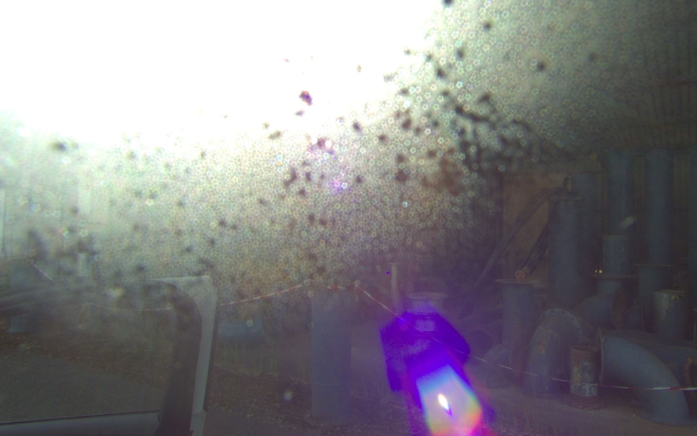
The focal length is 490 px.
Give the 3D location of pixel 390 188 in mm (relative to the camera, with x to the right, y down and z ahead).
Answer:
(1836, -1232, 21096)

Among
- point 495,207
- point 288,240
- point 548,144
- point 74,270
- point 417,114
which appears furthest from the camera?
point 495,207

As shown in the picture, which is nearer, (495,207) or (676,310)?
(676,310)

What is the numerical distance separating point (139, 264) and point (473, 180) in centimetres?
1371

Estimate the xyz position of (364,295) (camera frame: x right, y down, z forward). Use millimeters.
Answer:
(277, 1308, 8663)

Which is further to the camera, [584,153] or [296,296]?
[584,153]

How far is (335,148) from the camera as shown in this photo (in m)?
18.7

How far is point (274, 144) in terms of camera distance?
18758 millimetres

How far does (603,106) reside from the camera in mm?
12277

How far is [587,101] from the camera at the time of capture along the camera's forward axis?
1144cm

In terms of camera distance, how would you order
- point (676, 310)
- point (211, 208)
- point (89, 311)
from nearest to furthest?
point (676, 310), point (211, 208), point (89, 311)

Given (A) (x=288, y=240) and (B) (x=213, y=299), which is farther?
(A) (x=288, y=240)

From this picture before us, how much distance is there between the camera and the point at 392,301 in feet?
25.9

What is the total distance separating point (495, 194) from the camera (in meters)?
18.4

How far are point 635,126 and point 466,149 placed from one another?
5.48 m

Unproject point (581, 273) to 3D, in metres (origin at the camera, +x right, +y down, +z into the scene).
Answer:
(2.89, 0.66, 6.00)

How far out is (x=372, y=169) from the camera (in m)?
21.5

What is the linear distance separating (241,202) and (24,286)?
3306 mm

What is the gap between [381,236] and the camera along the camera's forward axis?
19260 mm

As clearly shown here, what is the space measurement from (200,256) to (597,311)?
4.86 m

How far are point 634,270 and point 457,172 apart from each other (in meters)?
13.2

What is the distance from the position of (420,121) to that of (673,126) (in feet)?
22.9

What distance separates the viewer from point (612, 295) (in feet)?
17.6
